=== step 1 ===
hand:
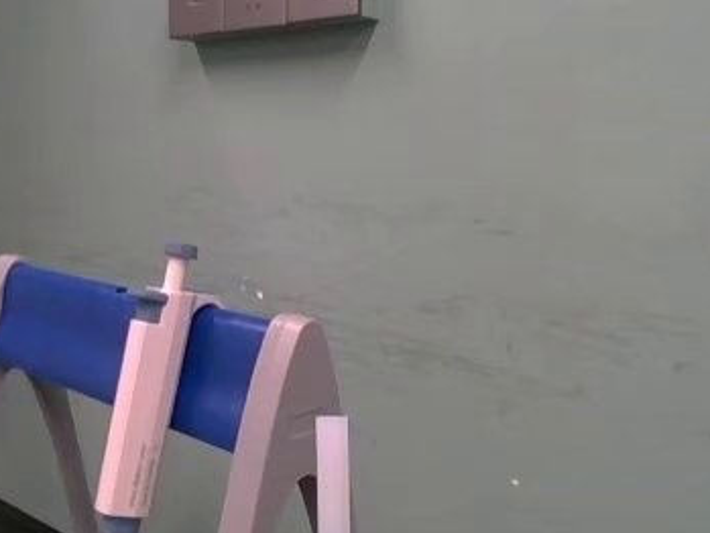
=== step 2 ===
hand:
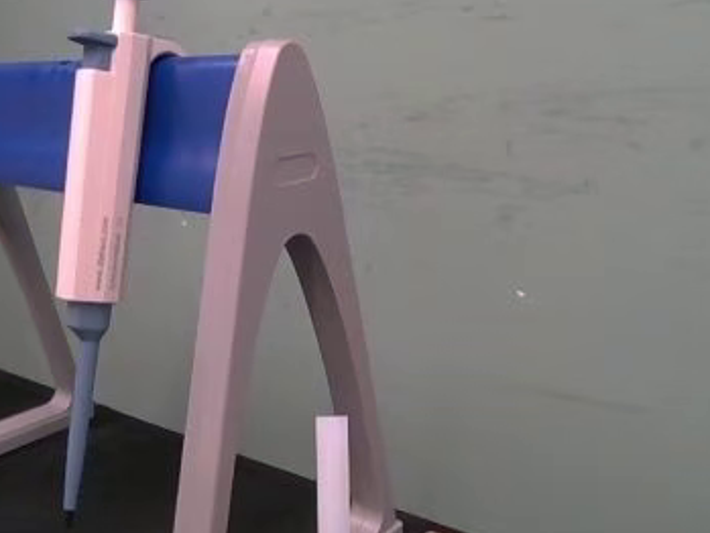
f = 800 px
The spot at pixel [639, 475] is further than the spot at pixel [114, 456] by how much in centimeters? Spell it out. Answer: Fifteen centimetres
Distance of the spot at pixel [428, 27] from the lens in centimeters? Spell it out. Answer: Seventy centimetres
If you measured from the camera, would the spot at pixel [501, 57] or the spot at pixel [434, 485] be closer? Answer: The spot at pixel [501, 57]
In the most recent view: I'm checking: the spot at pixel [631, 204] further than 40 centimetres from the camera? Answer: Yes
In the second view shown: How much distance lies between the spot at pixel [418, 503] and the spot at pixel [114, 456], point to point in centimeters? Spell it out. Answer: Thirty-seven centimetres
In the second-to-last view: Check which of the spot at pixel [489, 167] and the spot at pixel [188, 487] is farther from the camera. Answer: The spot at pixel [188, 487]
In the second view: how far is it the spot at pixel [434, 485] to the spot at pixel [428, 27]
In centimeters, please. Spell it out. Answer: Forty-four centimetres
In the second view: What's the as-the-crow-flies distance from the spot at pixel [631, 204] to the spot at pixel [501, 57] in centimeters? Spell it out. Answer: Sixteen centimetres
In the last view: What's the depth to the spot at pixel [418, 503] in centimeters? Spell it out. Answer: Eighty-two centimetres
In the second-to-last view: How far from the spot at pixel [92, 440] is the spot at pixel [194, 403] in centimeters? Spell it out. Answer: Seventy-three centimetres
